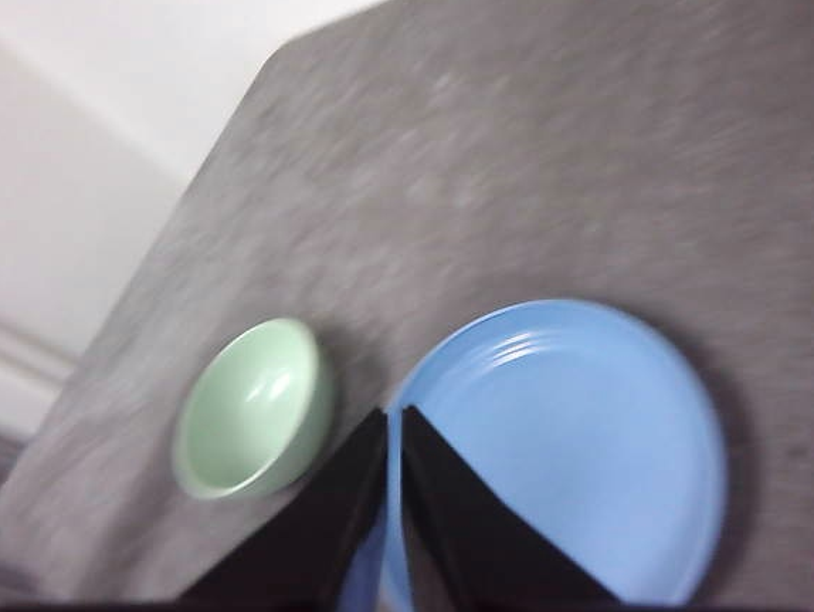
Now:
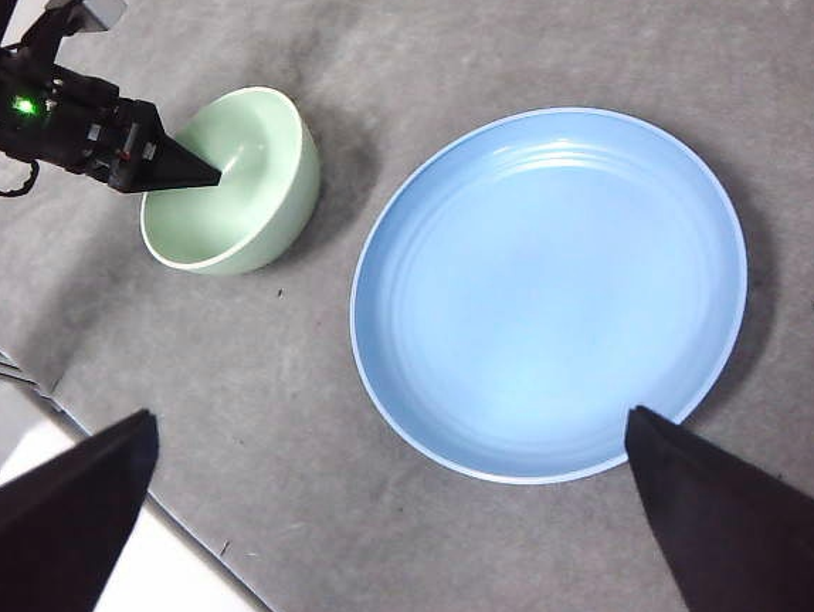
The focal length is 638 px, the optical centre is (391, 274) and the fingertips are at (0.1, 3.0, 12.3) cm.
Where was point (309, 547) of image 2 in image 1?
out of view
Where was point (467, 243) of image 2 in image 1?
[466, 434]
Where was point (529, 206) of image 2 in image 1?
[516, 392]
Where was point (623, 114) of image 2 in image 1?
[583, 300]
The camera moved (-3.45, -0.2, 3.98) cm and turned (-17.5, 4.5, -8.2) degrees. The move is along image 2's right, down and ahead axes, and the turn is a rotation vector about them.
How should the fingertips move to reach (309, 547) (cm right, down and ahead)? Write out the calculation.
In image 1: out of view, so can't triangulate
Depth by eye: about 34.9 cm
Right of the camera: about -4.4 cm
Down from the camera: about 14.8 cm
From the fingertips = (right, down, depth) - fingertips = (-4.4, 14.8, 34.9) - (0.1, 3.0, 12.3) = (-4.5, 11.8, 22.6) cm
Between the fingers? no
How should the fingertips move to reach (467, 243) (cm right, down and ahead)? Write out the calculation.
In image 1: (466, 434)
Lens distortion: small
Corrected for the turn = (466, 434) rotated by (17.5, -4.5, 8.2) degrees = (405, 241)
Disparity in x = 405 - 467 = -62 px
Pixels from centre = 405 - 391 = 14 px
Depth = (focal length * move right - pixels from centre * move ahead) / disparity = (638 * (-3.45) - 14 * 3.98) / (-62) = (-2201.1 - 55.72) / (-62) = -2256.82 / (-62) = 36.4 cm
Right of the camera = (x - centre x) * depth / focal length = (467 - 391) * 36.4 / 638 = 4.3 cm
Down from the camera = (y - centre y) * depth / focal length = (243 - 274) * 36.4 / 638 = -1.8 cm
From the fingertips = (right, down, depth) - fingertips = (4.3, -1.8, 36.4) - (0.1, 3.0, 12.3) = (4.2, -4.8, 24.1) cm
Between the fingers? no
